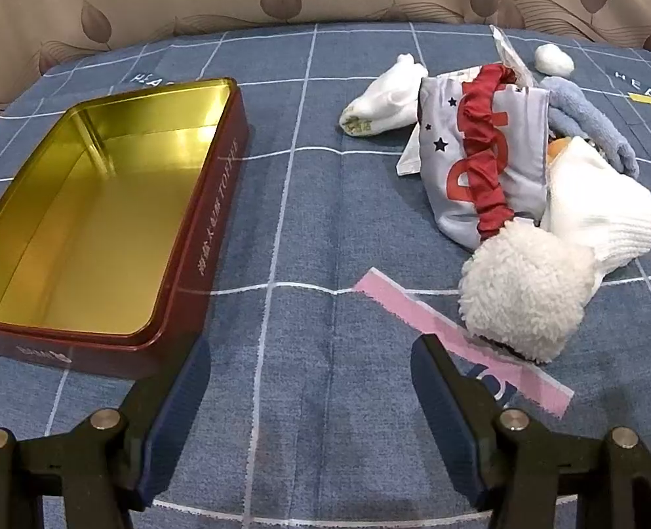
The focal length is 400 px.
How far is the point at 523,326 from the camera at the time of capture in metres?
0.17

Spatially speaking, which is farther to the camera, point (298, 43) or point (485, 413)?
point (298, 43)

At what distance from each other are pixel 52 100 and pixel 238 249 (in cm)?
41.5

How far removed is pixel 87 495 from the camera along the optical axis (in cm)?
5.2

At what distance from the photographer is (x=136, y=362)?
0.579 ft

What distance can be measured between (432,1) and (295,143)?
0.32 meters

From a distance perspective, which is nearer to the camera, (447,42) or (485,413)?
(485,413)

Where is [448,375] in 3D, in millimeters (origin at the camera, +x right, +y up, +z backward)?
(30, -27, -92)

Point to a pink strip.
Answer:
[448,335]

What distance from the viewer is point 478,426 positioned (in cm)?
7.5

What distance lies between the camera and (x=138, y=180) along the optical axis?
0.30 meters

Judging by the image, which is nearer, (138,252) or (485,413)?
(485,413)

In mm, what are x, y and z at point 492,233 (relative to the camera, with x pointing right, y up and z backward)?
(94, 16, -213)

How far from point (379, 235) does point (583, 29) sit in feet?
1.71

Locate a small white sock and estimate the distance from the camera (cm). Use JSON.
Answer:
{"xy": [382, 99], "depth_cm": 28.6}

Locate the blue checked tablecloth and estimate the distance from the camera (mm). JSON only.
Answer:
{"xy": [316, 185], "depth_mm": 278}

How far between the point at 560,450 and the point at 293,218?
0.705ft

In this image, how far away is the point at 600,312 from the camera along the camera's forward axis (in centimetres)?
19.5

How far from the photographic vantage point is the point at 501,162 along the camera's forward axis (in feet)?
0.70

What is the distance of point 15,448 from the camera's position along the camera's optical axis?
0.06 m

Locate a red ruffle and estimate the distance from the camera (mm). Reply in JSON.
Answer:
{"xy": [480, 152], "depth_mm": 218}
